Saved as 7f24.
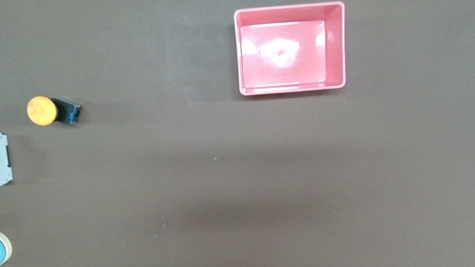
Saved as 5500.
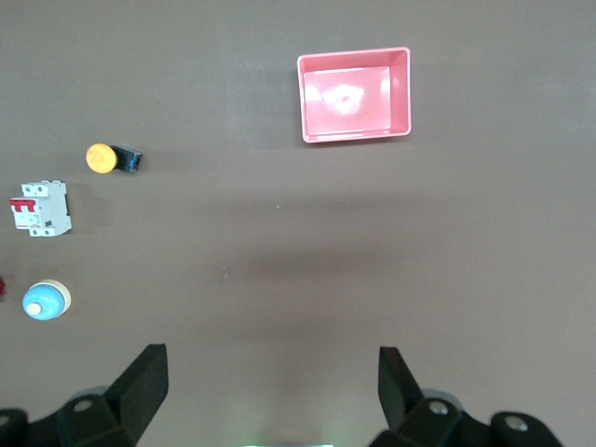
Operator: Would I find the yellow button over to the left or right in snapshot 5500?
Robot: Left
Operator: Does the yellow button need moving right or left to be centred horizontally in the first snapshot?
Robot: Right
